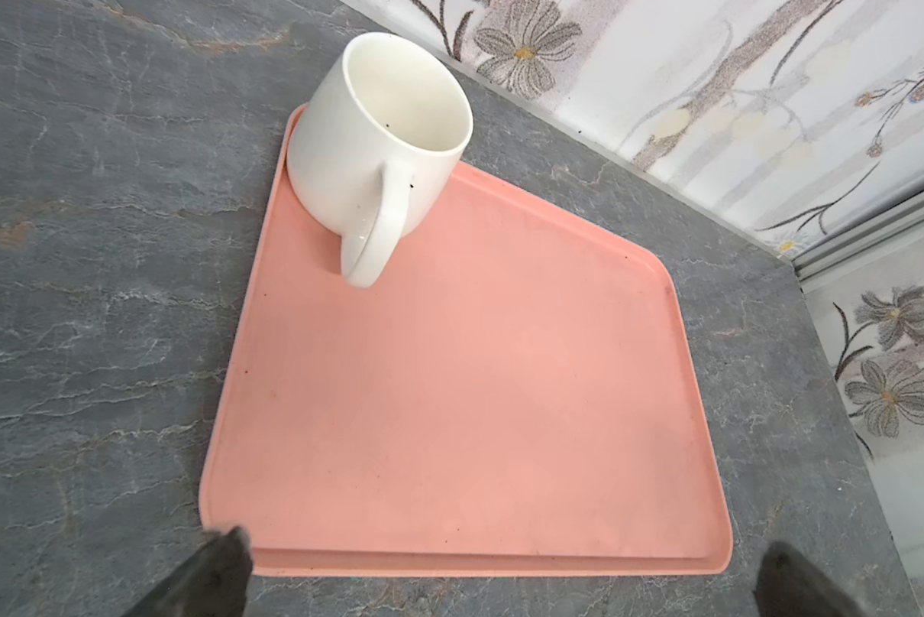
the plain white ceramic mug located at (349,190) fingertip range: 0.227 m
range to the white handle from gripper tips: 0.195 m
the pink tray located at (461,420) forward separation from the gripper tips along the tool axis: 0.182 m
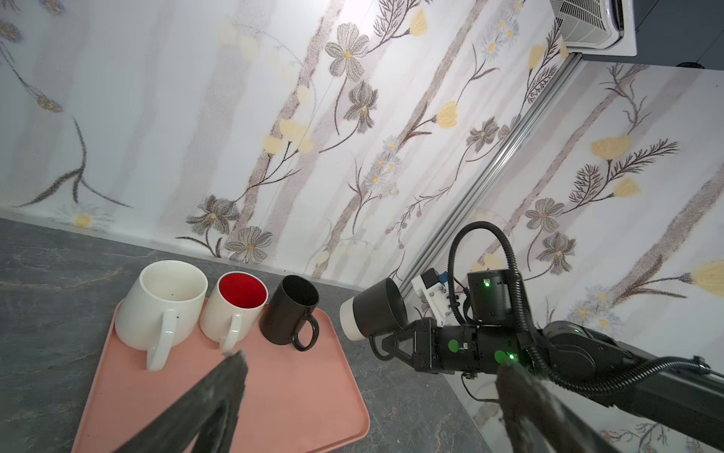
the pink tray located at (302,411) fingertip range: 0.404 m
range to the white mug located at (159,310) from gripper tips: 0.357 m
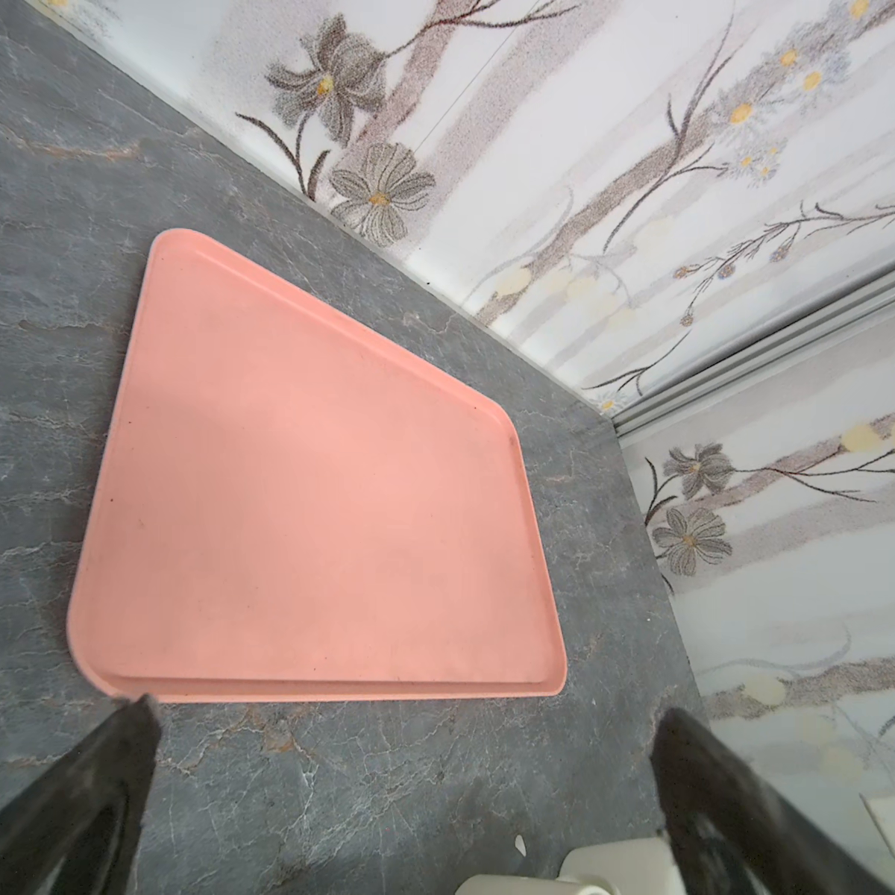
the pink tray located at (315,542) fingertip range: 0.224 m
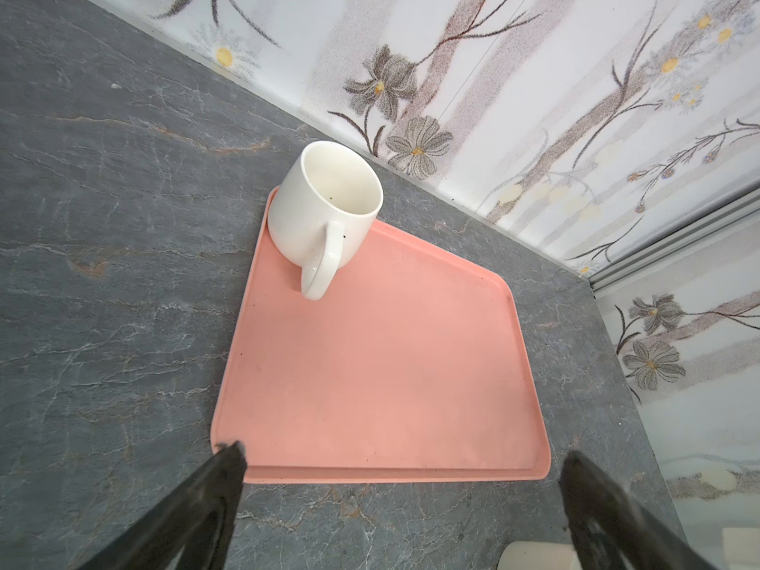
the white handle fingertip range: 0.191 m
